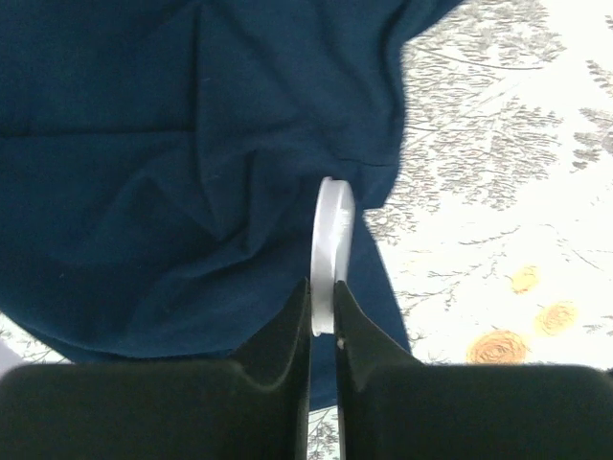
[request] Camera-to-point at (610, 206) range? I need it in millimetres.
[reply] Close to 206 mm.
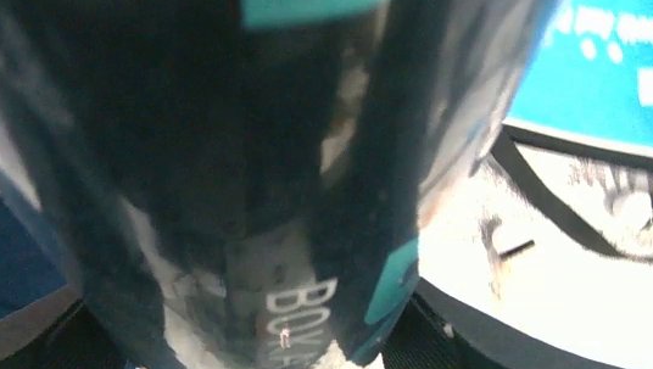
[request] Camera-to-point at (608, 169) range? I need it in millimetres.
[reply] Close to 454 mm.
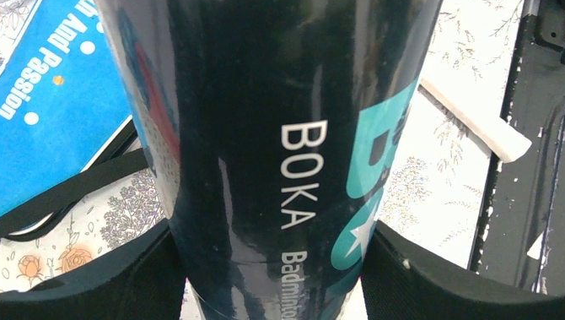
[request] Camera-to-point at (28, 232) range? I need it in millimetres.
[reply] Close to 305 mm.
